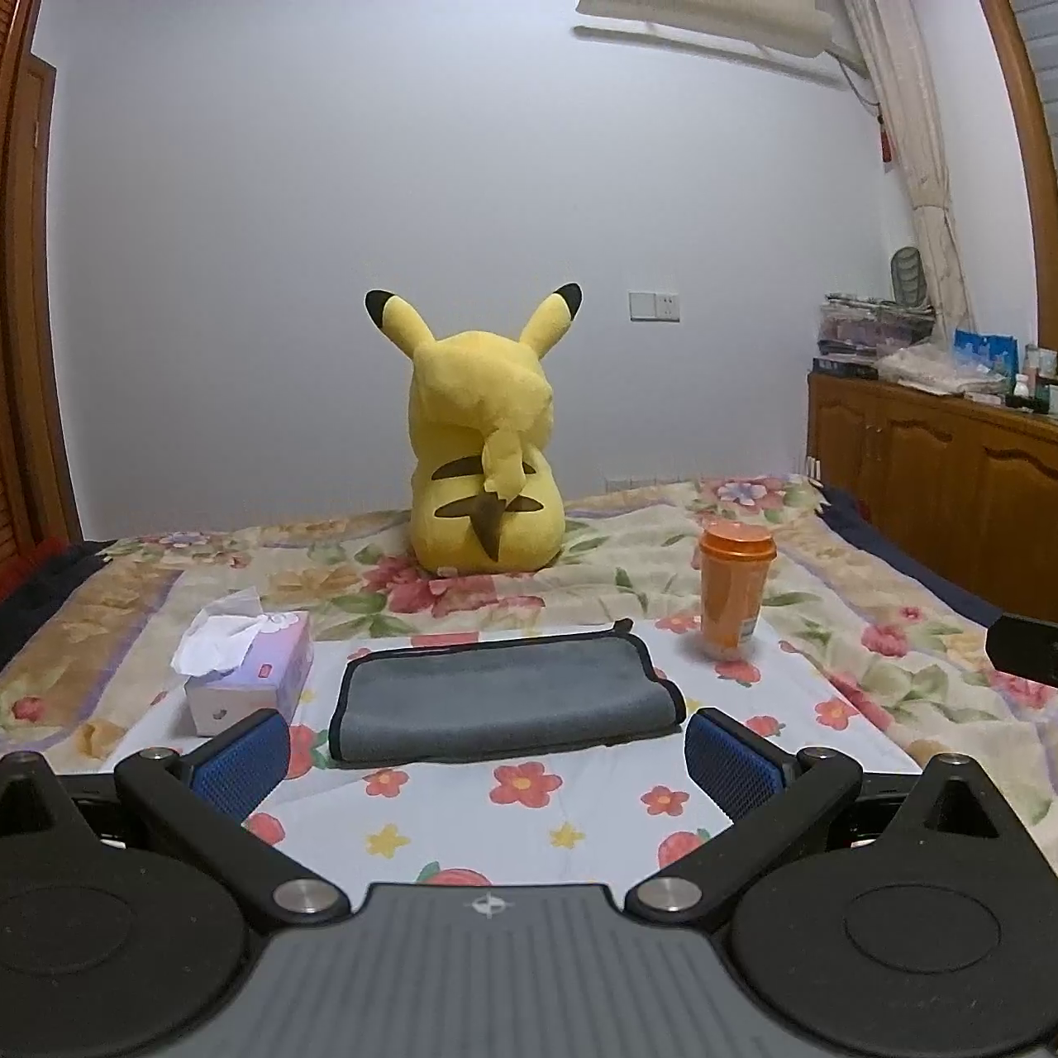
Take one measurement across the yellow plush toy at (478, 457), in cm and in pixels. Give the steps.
Physical size ≈ 36.3 cm
Edges: (474, 330), (482, 572)
Size in the image = √((482 − 474)² + (572 − 330)²) = 242 px
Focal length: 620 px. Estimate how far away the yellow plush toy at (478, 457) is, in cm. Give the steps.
Depth = focal length × physical size ÷ size in the image = 620 × 36.3 ÷ 242 = 93.0 cm
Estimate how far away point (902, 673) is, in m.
0.579
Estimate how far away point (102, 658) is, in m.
0.649
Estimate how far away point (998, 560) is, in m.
1.153
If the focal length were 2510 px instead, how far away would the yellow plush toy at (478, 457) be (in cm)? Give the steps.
Depth = focal length × physical size ÷ size in the image = 2510 × 36.3 ÷ 242 = 376.5 cm
